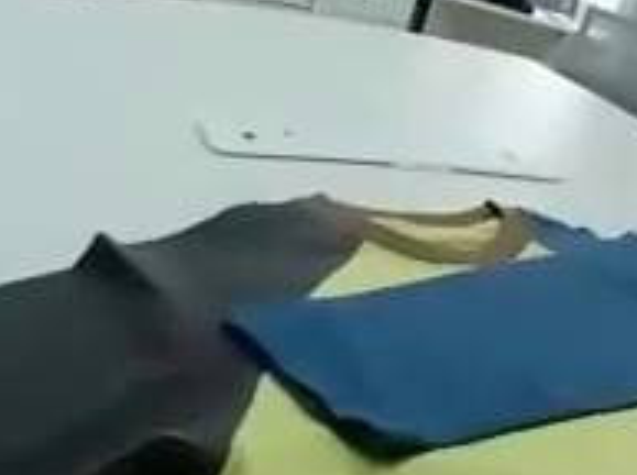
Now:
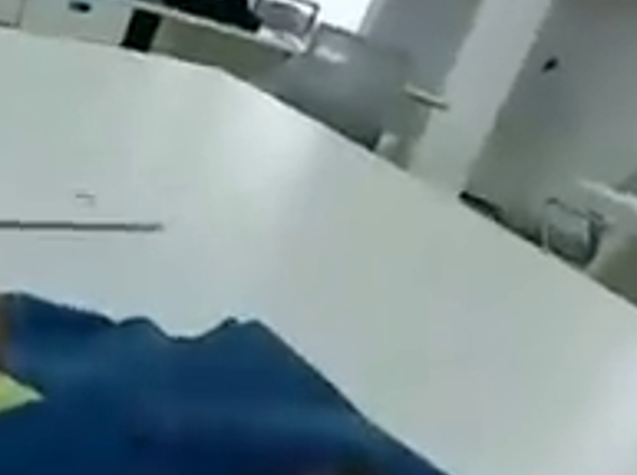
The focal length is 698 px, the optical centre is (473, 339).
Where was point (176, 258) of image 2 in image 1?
[579, 200]
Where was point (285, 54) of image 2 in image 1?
[558, 33]
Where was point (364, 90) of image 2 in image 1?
[632, 68]
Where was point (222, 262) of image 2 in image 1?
[604, 204]
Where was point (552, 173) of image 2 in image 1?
out of view
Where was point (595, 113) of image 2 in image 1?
out of view
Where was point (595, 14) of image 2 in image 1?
out of view
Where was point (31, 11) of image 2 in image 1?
out of view
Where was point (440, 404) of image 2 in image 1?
out of view
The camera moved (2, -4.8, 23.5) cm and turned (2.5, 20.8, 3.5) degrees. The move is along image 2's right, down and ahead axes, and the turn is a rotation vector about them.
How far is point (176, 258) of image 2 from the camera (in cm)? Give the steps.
Match in image 1: (579, 200)
Lens distortion: too large to triangulate
Depth ≈ 30.8 cm
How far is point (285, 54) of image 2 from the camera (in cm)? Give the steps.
Match in image 1: (558, 33)
Lens distortion: too large to triangulate
Depth ≈ 266.2 cm
